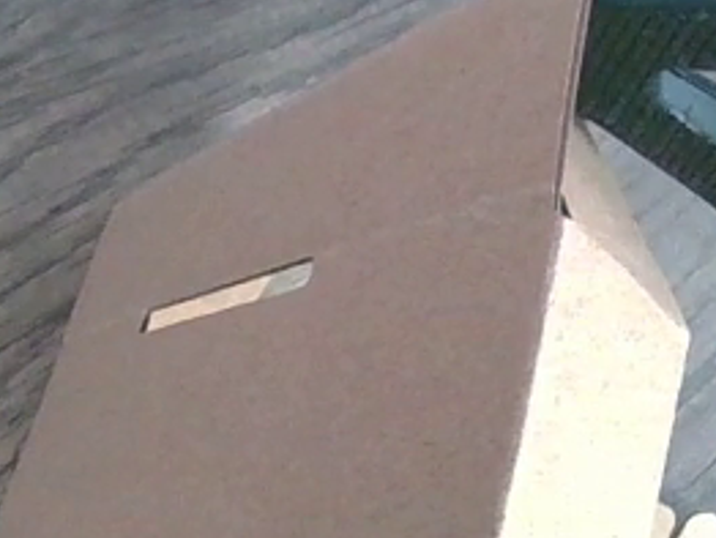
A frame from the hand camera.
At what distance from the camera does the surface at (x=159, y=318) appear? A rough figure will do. 7 inches
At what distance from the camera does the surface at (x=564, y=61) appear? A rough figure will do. 5 inches
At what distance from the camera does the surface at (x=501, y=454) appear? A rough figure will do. 4 inches
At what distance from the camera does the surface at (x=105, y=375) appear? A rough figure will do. 7 inches
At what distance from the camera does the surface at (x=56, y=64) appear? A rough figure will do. 9 inches
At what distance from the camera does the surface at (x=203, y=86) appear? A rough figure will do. 9 inches
